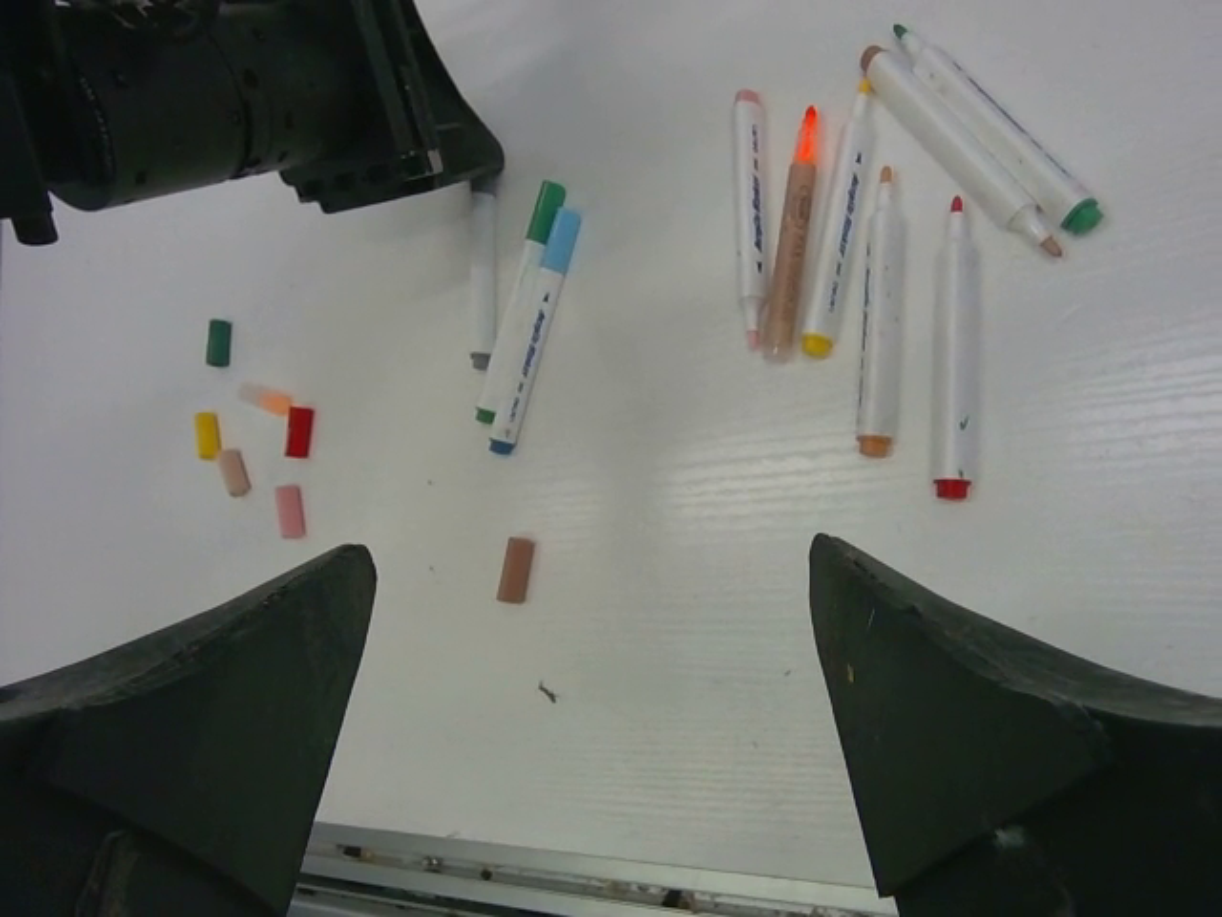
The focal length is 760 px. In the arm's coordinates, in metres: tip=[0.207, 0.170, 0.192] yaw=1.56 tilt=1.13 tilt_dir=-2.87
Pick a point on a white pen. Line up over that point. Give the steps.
White pen: at (842, 199)
Spot straight below the gripper: (828, 578)
Offset right in the picture: about 0.020 m
Offset up in the picture: about 0.146 m
Picture right, in the arm's axes = (cos(yaw), sin(yaw)) = (cos(1.56), sin(1.56)) = (0.011, 1.000)
Picture up, in the arm's axes = (-sin(yaw), cos(yaw)) = (-1.000, 0.011)
Move = offset right * picture right + offset up * picture up = 0.020 * (0.011, 1.000) + 0.146 * (-1.000, 0.011) = (-0.146, 0.022) m
New position = tip + move = (0.207, 0.170) + (-0.146, 0.022) = (0.061, 0.192) m
Length of the move = sqrt((-0.146)^2 + 0.022^2) = 0.148 m
Lined up before moving (within 0.02 m)? 0.148 >= 0.02, so no
